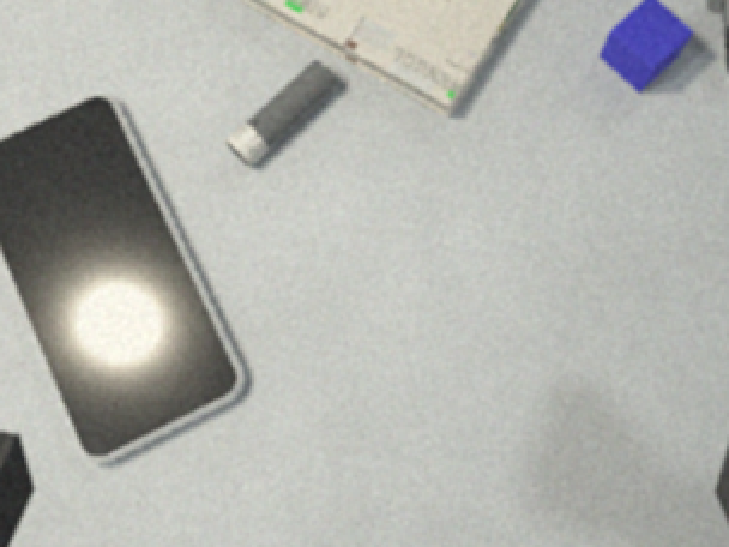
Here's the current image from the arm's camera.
The phone at <104, 279> is at a depth of 351 millimetres.
In camera coordinates, the battery at <281, 113> has a depth of 357 millimetres.
The camera depth at pixel <224, 298> is 355 millimetres.
The range from the camera to the cube at <646, 41> is 346 millimetres.
The camera sees pixel <61, 133> at a depth of 366 millimetres.
